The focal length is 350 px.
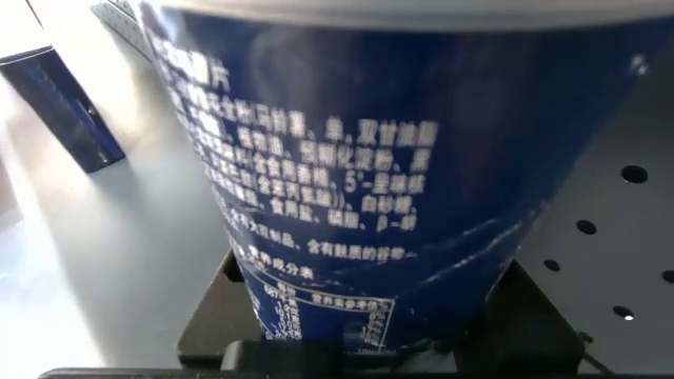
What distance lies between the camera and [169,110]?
1.296 feet

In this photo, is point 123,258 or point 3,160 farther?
point 3,160

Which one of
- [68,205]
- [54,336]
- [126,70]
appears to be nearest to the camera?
[54,336]

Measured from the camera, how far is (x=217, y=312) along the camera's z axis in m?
0.084

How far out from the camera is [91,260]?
269 mm

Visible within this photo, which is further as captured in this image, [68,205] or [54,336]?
[68,205]

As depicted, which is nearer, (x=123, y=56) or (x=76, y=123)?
(x=76, y=123)

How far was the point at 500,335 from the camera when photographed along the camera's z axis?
73 mm

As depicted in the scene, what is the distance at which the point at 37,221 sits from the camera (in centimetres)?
29.9

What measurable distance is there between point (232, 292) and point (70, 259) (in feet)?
0.860

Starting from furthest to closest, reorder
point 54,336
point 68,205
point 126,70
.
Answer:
point 126,70, point 68,205, point 54,336

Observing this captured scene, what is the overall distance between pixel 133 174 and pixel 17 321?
0.143m

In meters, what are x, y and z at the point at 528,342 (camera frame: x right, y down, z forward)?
(0.039, 0.032, 0.071)

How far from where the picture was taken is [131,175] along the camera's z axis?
0.330 metres

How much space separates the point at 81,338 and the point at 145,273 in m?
0.054

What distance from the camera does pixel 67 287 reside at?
25.4 centimetres

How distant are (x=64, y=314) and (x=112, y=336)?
0.145 ft

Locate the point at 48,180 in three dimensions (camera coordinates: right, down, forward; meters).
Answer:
(-0.285, -0.009, 0.334)

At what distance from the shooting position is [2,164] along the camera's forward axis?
35.8 centimetres

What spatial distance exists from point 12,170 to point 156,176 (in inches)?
6.44

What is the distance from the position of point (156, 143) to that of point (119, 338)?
0.657 feet

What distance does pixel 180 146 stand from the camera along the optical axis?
1.155ft

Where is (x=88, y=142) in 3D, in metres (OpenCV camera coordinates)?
(-0.225, -0.042, 0.306)
